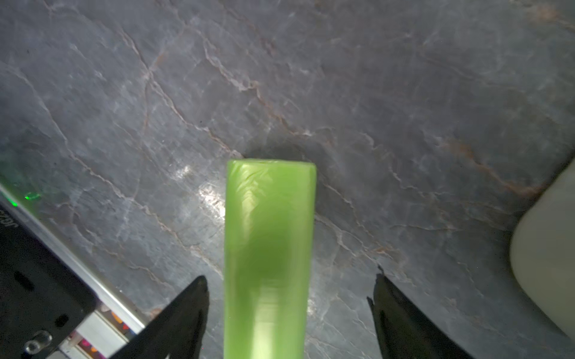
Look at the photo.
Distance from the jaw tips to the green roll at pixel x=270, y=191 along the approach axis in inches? 1.0in.
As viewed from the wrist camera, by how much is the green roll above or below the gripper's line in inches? Up: 1.4in.
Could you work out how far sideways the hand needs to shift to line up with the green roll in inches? Left: 0.4in.
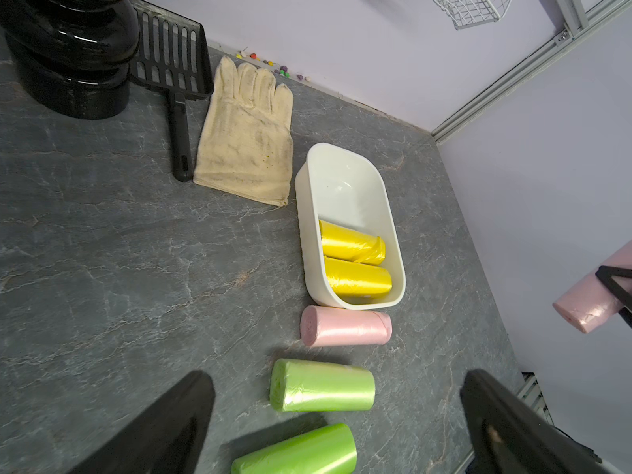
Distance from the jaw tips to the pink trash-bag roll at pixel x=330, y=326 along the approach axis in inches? 7.5in.
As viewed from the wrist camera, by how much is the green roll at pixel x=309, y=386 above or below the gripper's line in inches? Down: 7.4in.
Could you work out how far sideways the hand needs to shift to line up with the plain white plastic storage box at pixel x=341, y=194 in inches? Right: 0.7in.
